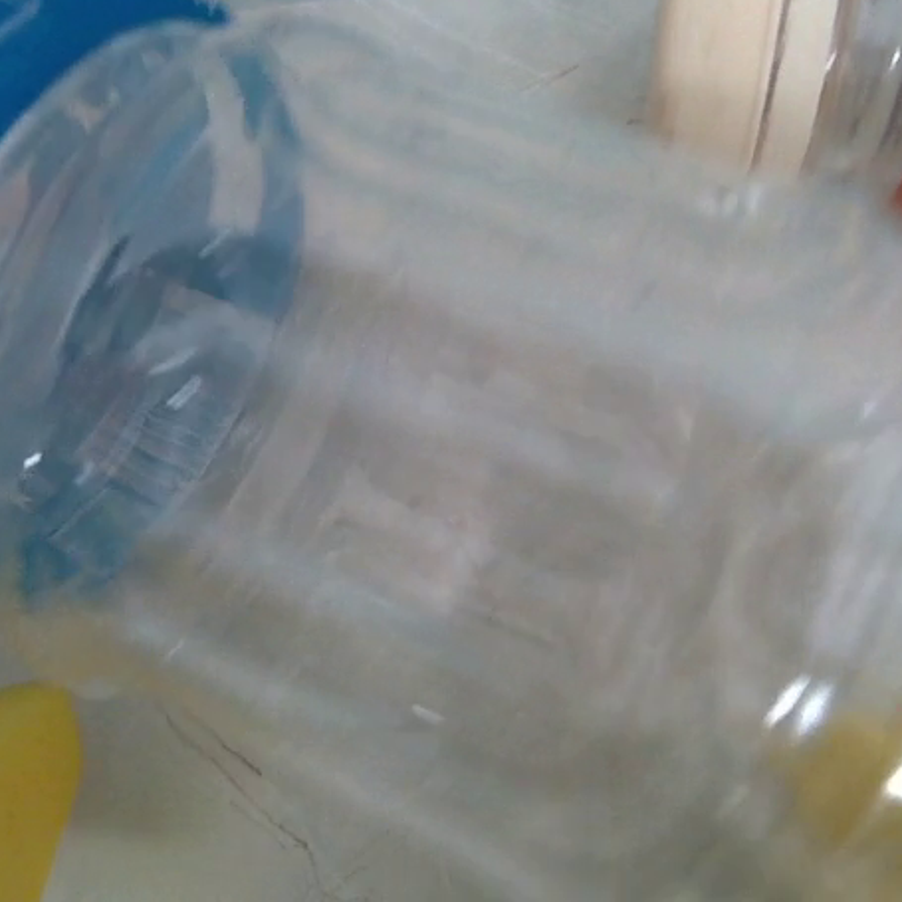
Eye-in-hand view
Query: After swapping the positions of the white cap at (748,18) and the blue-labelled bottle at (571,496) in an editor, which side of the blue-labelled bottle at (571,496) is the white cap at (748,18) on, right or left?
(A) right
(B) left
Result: (B)
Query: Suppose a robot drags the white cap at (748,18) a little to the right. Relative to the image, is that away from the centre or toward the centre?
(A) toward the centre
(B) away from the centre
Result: (B)
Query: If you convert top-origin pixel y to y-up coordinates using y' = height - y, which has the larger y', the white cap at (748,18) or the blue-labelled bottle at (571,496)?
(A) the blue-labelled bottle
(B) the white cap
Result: (B)
